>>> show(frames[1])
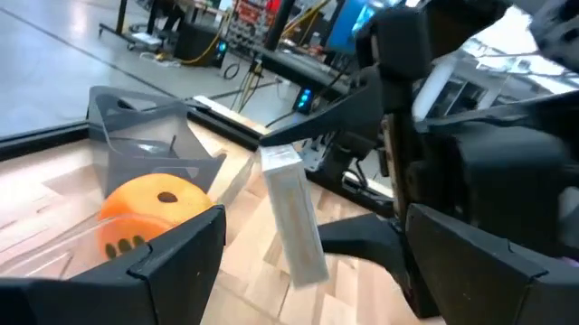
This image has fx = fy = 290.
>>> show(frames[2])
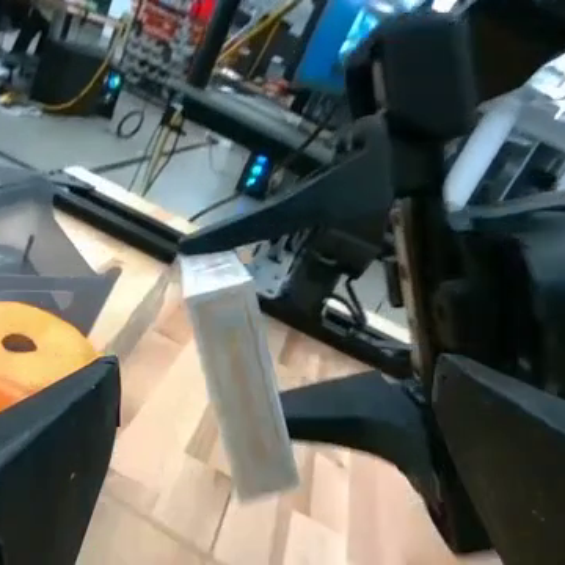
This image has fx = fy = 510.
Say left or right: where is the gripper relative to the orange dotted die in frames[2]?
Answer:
right
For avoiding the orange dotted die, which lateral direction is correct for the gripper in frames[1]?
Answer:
right
